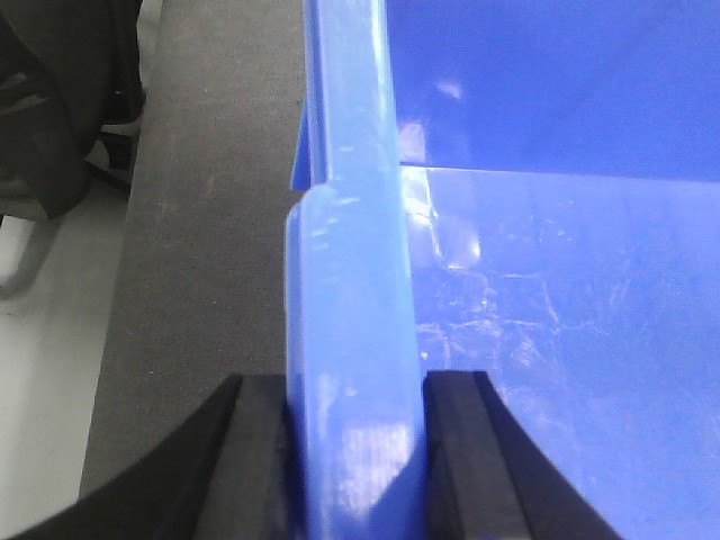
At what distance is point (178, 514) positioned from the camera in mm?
65

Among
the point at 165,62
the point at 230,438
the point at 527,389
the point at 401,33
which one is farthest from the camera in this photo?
the point at 165,62

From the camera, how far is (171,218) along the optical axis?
490 millimetres

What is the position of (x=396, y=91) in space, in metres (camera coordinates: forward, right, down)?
(0.239, 0.022, -0.066)

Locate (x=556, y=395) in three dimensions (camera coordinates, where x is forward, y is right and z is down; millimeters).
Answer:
(287, 108, 77)

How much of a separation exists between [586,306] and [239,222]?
0.298 meters

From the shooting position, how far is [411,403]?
0.085 metres

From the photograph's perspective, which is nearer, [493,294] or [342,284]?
[342,284]

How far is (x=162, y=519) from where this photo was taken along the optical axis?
6.4 cm

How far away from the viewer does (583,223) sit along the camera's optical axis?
0.319 metres

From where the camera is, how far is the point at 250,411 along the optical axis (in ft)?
0.288

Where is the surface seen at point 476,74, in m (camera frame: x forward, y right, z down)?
(0.233, 0.055, -0.071)

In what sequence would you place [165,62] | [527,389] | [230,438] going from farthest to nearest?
1. [165,62]
2. [527,389]
3. [230,438]

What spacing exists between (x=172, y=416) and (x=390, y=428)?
36.6 centimetres

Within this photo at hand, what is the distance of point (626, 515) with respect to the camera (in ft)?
0.861

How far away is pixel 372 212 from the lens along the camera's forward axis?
97 millimetres

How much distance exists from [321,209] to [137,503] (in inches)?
2.04

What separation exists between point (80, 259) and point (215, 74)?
1.102 metres

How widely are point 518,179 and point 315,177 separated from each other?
245 millimetres

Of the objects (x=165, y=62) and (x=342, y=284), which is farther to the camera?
(x=165, y=62)

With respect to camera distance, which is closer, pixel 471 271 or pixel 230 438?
pixel 230 438

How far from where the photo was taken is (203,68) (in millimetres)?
574

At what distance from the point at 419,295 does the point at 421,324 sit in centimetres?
1.5
